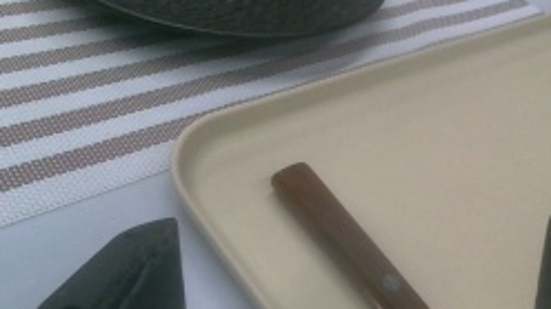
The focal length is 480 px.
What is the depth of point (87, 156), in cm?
19.0
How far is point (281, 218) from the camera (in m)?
0.188
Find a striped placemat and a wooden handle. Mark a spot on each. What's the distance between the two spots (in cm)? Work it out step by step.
Striped placemat: pixel (23, 98), depth ≈ 20.2 cm
Wooden handle: pixel (301, 187), depth ≈ 18.6 cm
Offset across the image ≈ 12.4 cm
Depth offset = 20.2 - 18.6 = 1.6 cm
Straight-line distance = √(offset across the image² + depth offset²) = √(12.4² + 1.6²) = 12.5 cm
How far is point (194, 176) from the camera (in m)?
0.191
